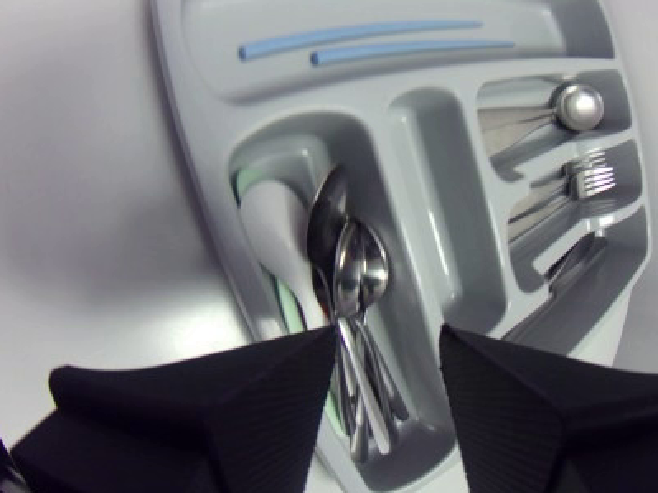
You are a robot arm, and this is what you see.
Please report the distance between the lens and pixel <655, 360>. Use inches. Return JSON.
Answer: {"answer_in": 19.7}
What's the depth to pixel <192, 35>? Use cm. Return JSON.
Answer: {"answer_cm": 14.0}
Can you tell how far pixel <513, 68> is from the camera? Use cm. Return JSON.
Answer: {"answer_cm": 16.7}
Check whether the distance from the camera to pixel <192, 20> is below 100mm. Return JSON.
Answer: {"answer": false}
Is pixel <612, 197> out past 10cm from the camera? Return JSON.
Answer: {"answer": true}
